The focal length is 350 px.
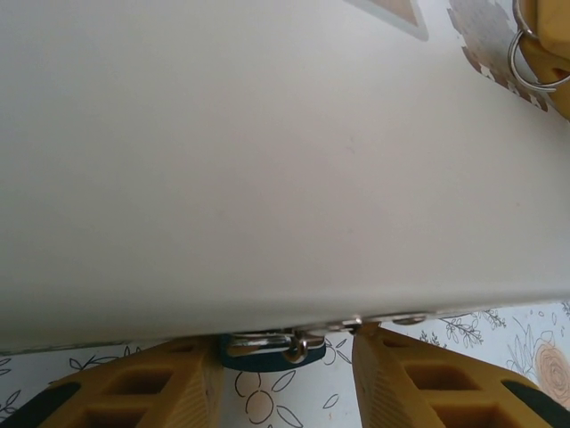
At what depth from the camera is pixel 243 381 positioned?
0.358 ft

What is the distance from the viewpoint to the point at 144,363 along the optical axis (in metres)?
0.072

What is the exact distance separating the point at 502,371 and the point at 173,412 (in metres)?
0.061

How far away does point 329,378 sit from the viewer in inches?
4.90

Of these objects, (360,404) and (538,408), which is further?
(360,404)

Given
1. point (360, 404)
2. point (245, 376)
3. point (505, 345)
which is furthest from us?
point (505, 345)

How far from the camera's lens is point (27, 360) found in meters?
0.085

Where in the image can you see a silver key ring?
(532, 53)

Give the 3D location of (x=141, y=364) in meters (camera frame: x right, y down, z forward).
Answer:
(-0.029, 0.031, 0.072)

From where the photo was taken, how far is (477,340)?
174 millimetres

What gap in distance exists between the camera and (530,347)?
195mm

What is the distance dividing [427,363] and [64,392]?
69 millimetres

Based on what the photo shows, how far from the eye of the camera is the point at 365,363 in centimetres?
8.1

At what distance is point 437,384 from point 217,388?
52mm

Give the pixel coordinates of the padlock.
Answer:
(266, 346)

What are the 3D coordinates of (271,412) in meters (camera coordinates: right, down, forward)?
(-0.003, 0.062, 0.110)

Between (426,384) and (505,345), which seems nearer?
(426,384)

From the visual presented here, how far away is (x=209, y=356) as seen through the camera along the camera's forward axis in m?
0.080
